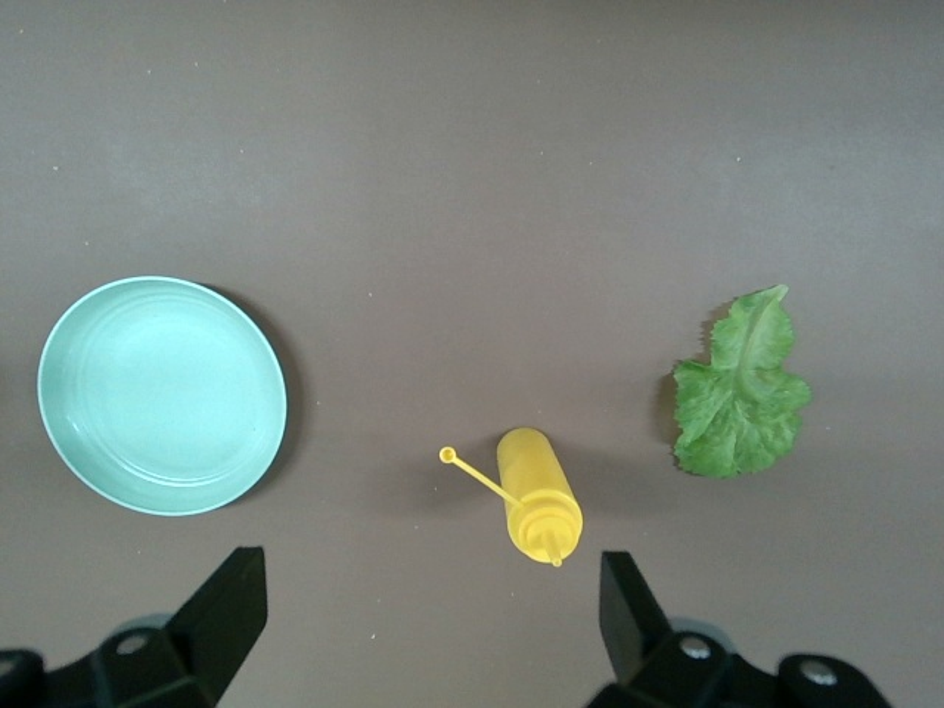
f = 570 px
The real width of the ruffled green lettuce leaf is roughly 9 cm.
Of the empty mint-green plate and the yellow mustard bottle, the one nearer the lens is the yellow mustard bottle.
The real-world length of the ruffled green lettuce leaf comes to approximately 14 cm.
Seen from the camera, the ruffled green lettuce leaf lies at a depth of 47 cm.
